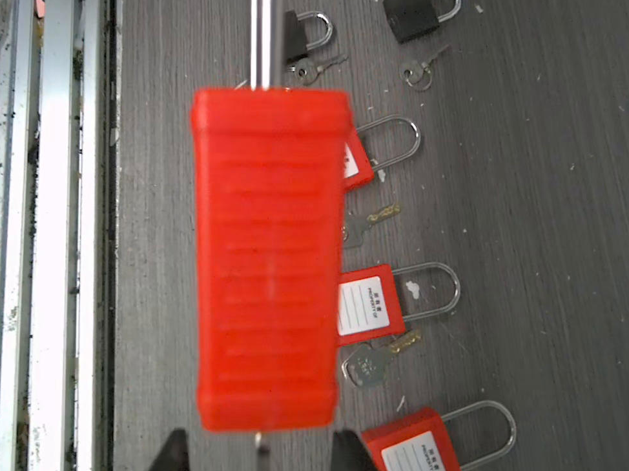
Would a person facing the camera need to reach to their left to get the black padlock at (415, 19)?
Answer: yes
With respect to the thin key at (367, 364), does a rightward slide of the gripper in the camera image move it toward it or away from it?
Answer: toward it
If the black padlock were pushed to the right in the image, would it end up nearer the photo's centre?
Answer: no
